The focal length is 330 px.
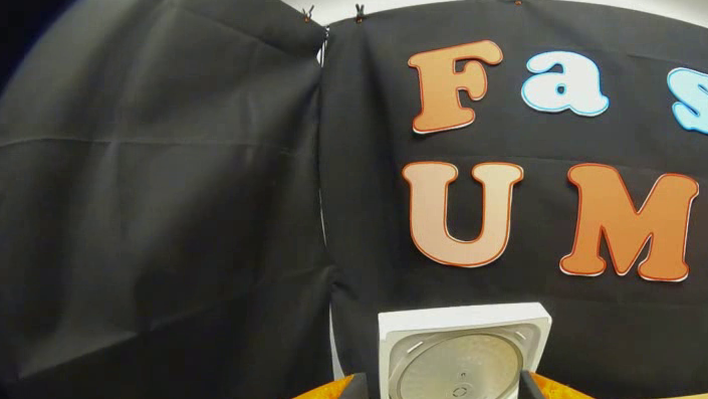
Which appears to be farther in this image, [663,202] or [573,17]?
[573,17]

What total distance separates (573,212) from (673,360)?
0.569 meters

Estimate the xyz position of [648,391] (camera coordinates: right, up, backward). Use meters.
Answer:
(0.758, -0.579, -0.431)

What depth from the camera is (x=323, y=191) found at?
0.997 m

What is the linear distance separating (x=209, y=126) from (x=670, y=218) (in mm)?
1132

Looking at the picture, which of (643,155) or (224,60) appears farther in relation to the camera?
(224,60)

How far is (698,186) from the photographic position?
444mm

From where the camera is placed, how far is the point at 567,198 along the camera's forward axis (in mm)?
634

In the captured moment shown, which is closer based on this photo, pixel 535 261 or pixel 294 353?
pixel 535 261

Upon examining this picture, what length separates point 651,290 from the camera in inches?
19.35

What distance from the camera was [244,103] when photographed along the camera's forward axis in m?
0.795

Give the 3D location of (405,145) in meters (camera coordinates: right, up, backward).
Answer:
(0.137, 0.174, -0.885)

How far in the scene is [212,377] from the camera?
0.587 m

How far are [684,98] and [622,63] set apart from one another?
0.210 meters

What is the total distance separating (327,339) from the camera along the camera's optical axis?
3.089 ft

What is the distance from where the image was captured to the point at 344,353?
37.21 inches

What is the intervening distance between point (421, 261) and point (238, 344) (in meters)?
0.546

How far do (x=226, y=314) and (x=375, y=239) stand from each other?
0.476 m

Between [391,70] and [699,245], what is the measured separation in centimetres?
104.1

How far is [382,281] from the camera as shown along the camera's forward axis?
90.7cm

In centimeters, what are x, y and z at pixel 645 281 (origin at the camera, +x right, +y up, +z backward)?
(68.2, -20.4, -50.5)
